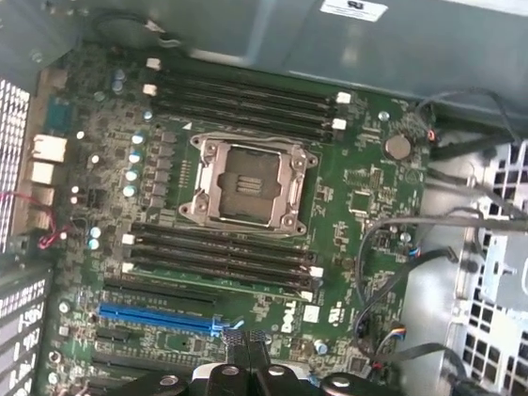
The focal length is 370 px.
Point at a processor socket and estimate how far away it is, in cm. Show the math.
Pixel: (251, 178)
Endpoints: (197, 175), (302, 192)
Apparent size = sqrt((302 - 197)^2 + (192 - 175)^2) = 106 px
Real size ≈ 8.5 cm
Depth = focal length * real size / apparent size = 370 * 8.5 / 106 = 29.7 cm
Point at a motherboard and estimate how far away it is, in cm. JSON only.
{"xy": [220, 196], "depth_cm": 29.5}
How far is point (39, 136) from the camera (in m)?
0.27
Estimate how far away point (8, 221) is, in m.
0.26
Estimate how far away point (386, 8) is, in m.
0.19
